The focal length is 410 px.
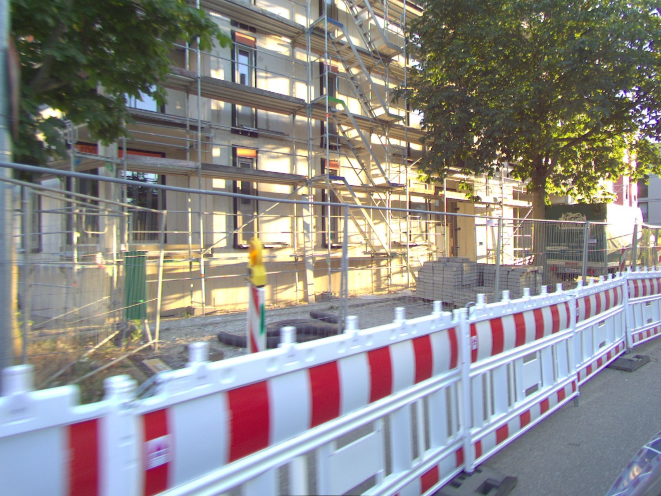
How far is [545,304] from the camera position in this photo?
10210 millimetres

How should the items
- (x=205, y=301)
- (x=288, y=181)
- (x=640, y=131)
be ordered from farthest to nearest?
1. (x=640, y=131)
2. (x=288, y=181)
3. (x=205, y=301)

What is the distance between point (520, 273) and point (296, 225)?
20.5 ft

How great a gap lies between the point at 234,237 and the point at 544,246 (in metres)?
9.15

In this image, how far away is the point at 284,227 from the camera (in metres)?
12.1

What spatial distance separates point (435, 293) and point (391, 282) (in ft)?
15.5

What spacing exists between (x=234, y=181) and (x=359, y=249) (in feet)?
16.0

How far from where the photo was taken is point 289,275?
1214 cm

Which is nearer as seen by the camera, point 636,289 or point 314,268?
point 636,289

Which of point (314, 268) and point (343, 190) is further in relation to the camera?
point (343, 190)

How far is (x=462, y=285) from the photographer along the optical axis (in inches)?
385

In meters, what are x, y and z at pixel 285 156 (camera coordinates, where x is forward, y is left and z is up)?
(12.15, 1.33, 2.62)

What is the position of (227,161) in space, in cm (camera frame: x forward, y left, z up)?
(1100, 278, 225)

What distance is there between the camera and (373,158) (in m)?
14.4

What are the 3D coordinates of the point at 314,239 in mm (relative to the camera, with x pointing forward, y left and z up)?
(11154, 444, 221)

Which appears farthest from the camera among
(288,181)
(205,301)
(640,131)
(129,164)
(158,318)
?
(640,131)

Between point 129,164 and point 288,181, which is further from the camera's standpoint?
point 288,181

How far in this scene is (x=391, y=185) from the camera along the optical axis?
13.0m

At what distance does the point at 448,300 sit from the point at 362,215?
3826 mm

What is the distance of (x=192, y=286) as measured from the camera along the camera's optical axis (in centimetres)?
1031

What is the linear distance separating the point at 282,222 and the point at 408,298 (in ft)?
13.8

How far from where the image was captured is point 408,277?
50.8 feet

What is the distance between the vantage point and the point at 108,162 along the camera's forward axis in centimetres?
831
